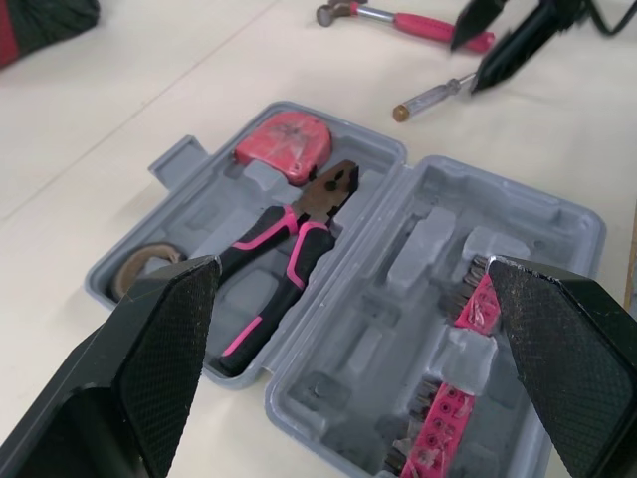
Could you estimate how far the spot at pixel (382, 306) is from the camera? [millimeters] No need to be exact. 217 millimeters
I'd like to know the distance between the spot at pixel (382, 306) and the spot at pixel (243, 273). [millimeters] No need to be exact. 84 millimeters
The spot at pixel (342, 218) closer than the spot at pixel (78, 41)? yes
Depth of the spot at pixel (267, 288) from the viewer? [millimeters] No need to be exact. 227 millimeters
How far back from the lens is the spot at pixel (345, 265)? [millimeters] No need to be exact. 221 millimeters
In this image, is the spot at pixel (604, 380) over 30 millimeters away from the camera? yes
